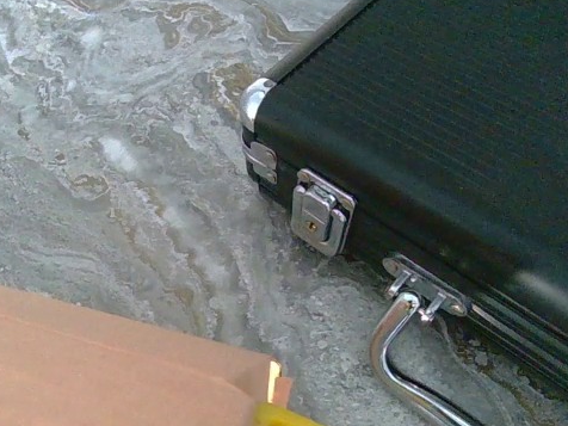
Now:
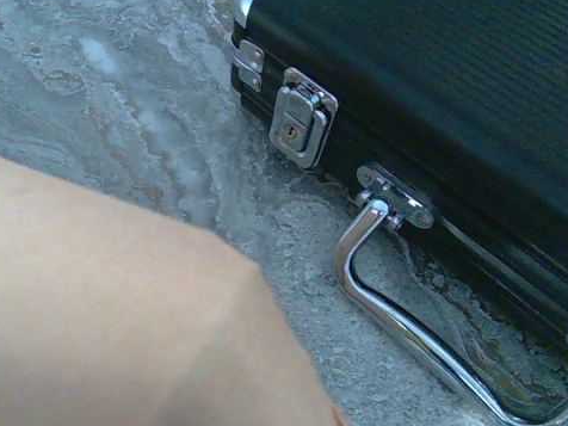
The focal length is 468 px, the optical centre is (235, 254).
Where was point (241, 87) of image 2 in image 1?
[258, 178]
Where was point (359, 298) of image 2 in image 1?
[400, 392]
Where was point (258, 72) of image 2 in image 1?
[272, 168]
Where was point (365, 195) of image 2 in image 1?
[394, 287]
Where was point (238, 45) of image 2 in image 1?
[249, 145]
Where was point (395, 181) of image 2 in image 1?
[423, 273]
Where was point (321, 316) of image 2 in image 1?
[362, 411]
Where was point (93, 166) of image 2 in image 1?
[124, 272]
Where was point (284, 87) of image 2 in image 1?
[299, 187]
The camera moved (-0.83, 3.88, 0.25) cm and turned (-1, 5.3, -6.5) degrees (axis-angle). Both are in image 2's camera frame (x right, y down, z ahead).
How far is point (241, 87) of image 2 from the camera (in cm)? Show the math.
Match in image 1: (258, 178)
Lens distortion: small
Corrected for the turn = (258, 178) rotated by (1, -5.3, 6.5) degrees = (224, 170)
Disparity in y = 170 - 87 = 83 px
Pixels from centre = 170 - 254 = -84 px
Depth = (focal length × move down - pixels from centre × move ahead) / disparity = (468 × 3.88 - (-84) × 0.25) / 83 = (1815.84 - (-21)) / 83 = 1836.84 / 83 = 22.1 cm
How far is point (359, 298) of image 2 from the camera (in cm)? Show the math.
Match in image 1: (400, 392)
Lens distortion: small
Corrected for the turn = (400, 392) rotated by (1, -5.3, 6.5) degrees = (337, 395)
Disparity in y = 395 - 298 = 97 px
Pixels from centre = 395 - 254 = 141 px
Depth = (focal length × move down - pixels from centre × move ahead) / disparity = (468 × 3.88 - 141 × 0.25) / 97 = (1815.84 - 35.25) / 97 = 1780.59 / 97 = 18.4 cm
